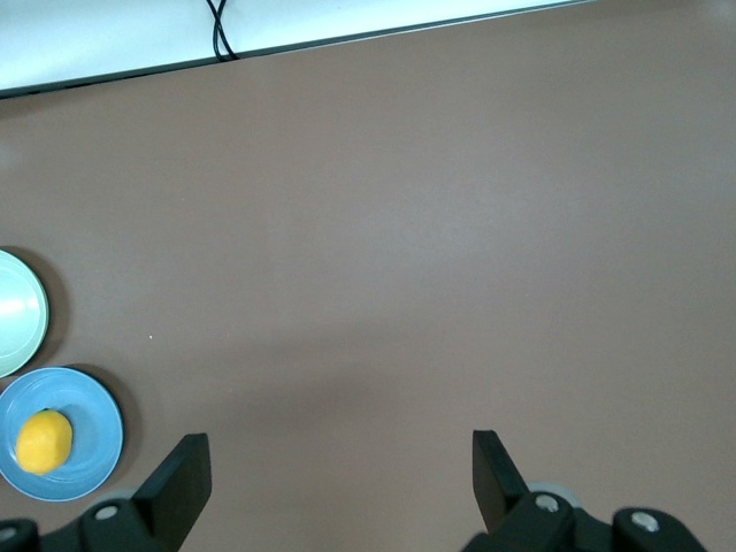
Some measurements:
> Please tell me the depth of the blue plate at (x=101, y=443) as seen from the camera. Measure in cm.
Its depth is about 66.2 cm.
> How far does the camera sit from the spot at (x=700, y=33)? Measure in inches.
Approximately 24.7 in.
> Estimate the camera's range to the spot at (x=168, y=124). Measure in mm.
Estimated at 660 mm.
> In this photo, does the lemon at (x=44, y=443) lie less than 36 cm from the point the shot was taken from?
No
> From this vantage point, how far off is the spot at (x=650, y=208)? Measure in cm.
I'd estimate 63.5 cm.
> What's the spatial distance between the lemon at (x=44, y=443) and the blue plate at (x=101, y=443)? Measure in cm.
Straight line: 7.3 cm.
